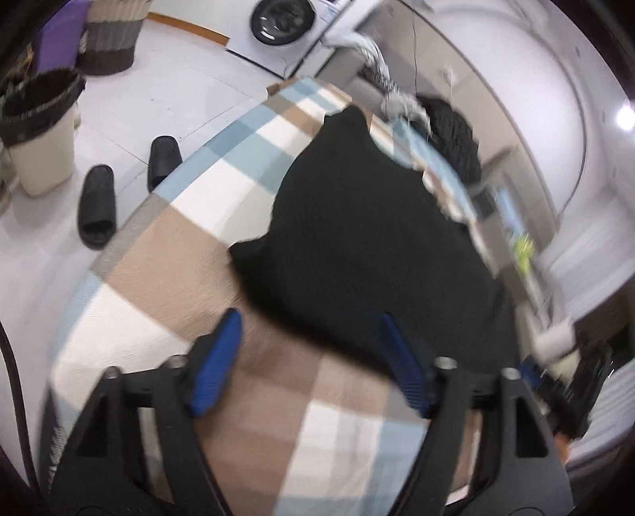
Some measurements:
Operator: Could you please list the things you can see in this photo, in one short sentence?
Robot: I can see a gripper, a black cloth item, a checked cloth, a pair of dark slippers, a lined bin and a washing machine.
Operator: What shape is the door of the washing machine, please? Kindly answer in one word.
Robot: Round
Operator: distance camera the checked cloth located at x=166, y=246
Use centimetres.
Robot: 13.1 cm
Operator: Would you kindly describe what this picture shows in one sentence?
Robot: A gripper with blue-padded fingers is held over a black piece of fabric lying on a checked cloth, with slippers, bins and a washing machine in the background of the room.
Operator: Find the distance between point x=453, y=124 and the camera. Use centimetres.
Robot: 154.5 cm
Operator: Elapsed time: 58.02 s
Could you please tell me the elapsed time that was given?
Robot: The elapsed time given is 58.02 s.
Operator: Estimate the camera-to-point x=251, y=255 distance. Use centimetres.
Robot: 14.6 cm
